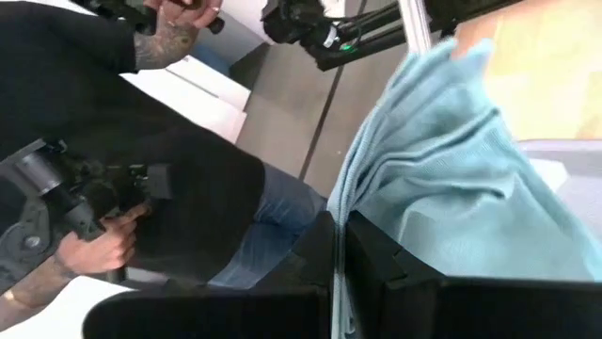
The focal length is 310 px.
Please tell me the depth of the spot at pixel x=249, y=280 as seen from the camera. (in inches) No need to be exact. about 25 inches
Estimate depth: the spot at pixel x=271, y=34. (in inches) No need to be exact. about 21 inches
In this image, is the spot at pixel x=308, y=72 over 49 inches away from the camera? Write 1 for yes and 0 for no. 1
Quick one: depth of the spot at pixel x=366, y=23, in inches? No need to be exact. about 20 inches
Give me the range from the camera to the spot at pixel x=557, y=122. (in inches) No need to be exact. about 10 inches
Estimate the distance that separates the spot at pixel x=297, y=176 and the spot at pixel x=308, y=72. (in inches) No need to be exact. about 38 inches
